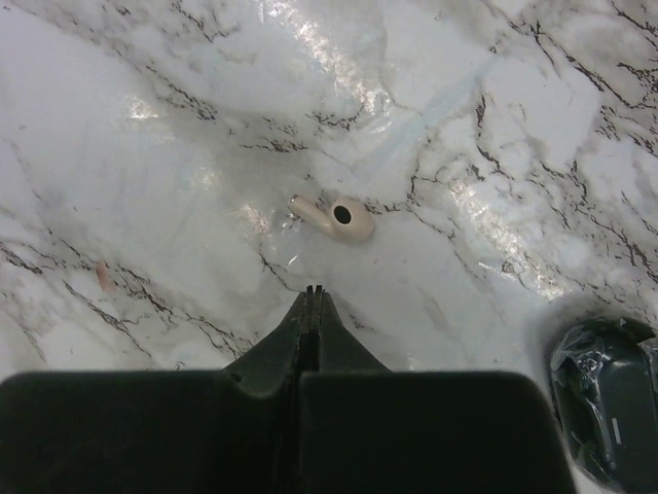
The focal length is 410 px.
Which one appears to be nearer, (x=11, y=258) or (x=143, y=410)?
(x=143, y=410)

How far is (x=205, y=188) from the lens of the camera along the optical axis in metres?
0.155

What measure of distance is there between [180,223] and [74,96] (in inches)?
2.45

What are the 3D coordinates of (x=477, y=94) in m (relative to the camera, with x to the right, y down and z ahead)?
(0.051, -0.054, 0.139)

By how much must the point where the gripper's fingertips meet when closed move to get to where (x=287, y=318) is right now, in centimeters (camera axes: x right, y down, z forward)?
(-0.7, 0.0, -3.3)

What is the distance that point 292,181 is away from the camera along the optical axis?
0.496 ft

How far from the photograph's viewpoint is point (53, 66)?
15.1cm

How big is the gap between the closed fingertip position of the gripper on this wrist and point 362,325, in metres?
0.024

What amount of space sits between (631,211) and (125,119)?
0.620 feet

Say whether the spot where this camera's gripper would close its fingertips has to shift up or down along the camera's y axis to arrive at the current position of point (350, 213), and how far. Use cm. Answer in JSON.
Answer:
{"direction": "up", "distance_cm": 3.3}

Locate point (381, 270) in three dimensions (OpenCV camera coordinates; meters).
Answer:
(0.019, 0.008, 0.155)

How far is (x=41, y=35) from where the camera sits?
149mm

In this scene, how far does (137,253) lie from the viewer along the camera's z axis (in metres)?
0.163

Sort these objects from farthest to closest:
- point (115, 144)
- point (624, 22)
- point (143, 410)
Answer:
point (115, 144), point (624, 22), point (143, 410)

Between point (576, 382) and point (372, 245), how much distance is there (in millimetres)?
84

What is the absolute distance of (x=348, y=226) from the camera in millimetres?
152

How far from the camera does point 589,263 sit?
14.7 centimetres

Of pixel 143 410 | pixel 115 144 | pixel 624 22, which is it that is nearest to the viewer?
pixel 143 410

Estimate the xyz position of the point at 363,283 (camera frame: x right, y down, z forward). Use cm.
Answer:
(1.2, 1.3, 15.7)

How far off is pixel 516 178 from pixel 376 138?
0.170ft

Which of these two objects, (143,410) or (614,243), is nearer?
(143,410)

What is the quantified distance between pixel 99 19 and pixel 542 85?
16.0cm

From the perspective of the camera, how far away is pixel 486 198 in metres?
0.146

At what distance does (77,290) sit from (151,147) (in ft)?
0.230

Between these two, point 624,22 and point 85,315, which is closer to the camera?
point 624,22

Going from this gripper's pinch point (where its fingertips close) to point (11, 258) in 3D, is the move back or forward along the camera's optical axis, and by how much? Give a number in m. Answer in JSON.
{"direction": "forward", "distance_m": 0.020}

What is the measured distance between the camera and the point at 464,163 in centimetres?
14.4
